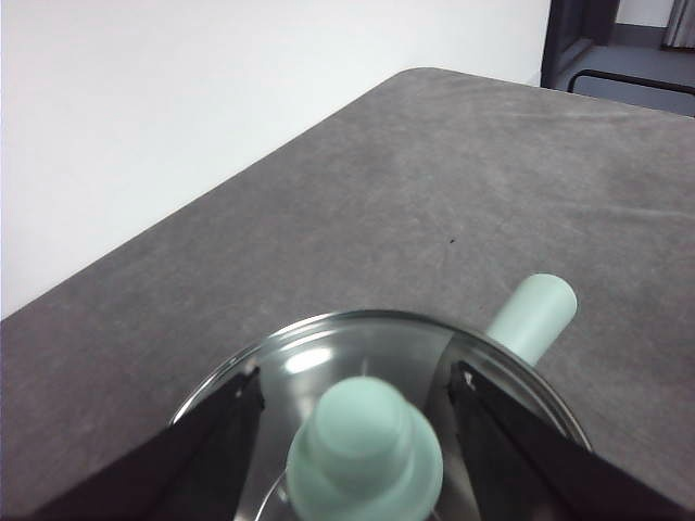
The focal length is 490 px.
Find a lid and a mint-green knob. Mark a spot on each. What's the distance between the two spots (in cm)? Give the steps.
Lid: pixel (408, 350), depth ≈ 22.1 cm
Mint-green knob: pixel (365, 453), depth ≈ 13.7 cm
Offset in the image plane ≈ 2.5 cm
Depth offset = 22.1 - 13.7 = 8.4 cm
Straight-line distance = √(offset in the image plane² + depth offset²) = √(2.5² + 8.4²) = 8.8 cm
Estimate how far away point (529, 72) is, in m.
1.247
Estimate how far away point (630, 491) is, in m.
0.070
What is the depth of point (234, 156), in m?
0.596
